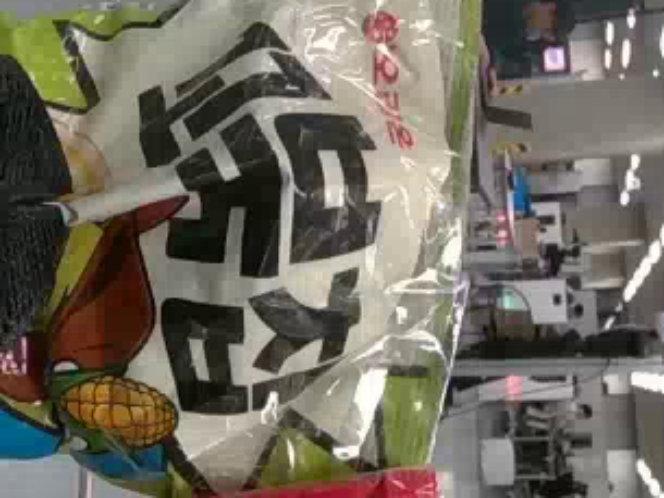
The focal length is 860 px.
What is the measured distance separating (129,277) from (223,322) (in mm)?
23

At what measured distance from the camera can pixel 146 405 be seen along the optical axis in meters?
0.20

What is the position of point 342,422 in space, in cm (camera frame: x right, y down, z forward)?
(0.3, 4.1, 20.6)

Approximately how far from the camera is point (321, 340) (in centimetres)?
19.6

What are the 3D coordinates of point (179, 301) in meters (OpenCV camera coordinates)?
(-0.033, 0.011, 0.191)

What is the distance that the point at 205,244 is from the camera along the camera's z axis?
0.19 meters

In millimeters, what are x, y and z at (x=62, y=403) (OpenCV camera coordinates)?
(-61, 35, 198)

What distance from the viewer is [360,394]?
0.673ft

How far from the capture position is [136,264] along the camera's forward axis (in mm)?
192

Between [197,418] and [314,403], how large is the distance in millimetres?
27

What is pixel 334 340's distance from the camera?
197mm

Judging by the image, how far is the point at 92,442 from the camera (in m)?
0.20

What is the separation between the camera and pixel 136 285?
0.631ft

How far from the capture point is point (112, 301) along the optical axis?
194 millimetres
